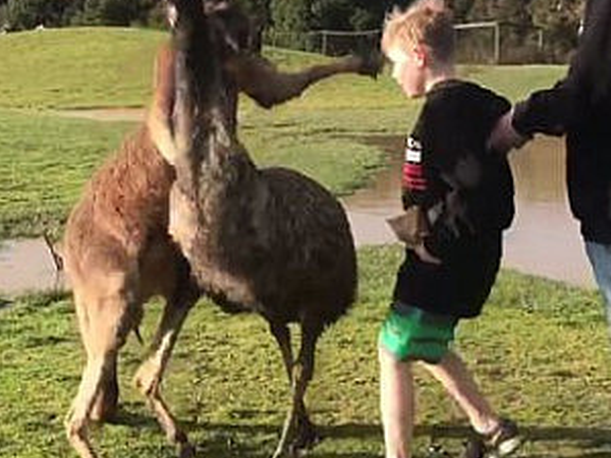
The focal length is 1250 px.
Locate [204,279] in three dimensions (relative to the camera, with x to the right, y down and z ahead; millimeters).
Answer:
(-336, 170, 4208)

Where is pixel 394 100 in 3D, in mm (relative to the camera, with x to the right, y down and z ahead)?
(2426, -3514, 34134)

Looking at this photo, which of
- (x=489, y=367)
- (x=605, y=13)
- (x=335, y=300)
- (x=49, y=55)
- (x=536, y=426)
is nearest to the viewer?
(x=605, y=13)

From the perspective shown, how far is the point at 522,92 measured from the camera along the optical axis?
3150 centimetres

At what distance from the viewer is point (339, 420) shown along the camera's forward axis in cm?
538

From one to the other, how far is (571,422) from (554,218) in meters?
7.49

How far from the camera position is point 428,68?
14.4 ft

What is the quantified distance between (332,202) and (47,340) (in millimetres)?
3079

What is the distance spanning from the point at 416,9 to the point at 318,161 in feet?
44.2

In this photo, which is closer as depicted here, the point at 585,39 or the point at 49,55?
the point at 585,39

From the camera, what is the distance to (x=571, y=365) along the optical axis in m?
6.28

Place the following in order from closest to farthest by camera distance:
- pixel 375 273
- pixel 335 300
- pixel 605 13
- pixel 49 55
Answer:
pixel 605 13
pixel 335 300
pixel 375 273
pixel 49 55

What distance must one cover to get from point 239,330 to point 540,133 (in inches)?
135

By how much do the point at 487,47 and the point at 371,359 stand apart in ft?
120

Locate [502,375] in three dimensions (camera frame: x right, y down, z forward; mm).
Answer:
(964, 720, 6099)

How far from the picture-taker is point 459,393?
4.72 m

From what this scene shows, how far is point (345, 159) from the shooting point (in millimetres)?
18191

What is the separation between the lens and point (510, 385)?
19.4 feet

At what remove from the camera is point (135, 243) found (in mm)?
4567

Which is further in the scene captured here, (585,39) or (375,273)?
(375,273)

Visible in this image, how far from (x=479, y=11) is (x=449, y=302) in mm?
50476

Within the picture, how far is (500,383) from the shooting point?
19.5 feet
